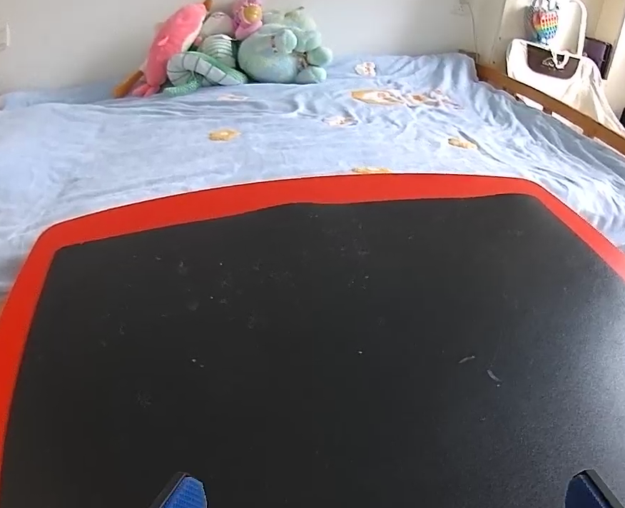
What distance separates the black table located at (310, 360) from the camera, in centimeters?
Around 31.9 centimeters.
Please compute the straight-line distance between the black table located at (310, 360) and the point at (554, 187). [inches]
Around 26.0 inches.
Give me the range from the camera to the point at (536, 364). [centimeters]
Around 31.5 centimeters.
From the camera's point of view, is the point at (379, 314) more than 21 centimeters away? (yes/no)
Yes.
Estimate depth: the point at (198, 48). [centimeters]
Around 127.4 centimeters.
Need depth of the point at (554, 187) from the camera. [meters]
Around 0.745 meters.
